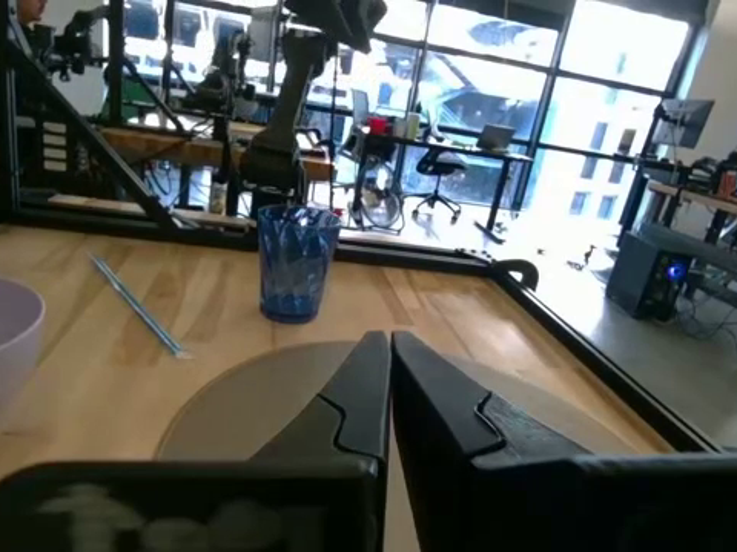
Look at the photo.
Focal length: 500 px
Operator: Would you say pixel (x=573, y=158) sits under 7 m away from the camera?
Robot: yes
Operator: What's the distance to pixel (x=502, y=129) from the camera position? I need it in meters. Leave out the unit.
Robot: 3.72
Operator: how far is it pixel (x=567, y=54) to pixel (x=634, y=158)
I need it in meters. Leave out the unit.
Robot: 1.04
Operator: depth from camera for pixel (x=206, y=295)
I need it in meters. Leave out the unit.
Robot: 0.57
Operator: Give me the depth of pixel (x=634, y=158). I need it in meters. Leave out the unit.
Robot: 4.22
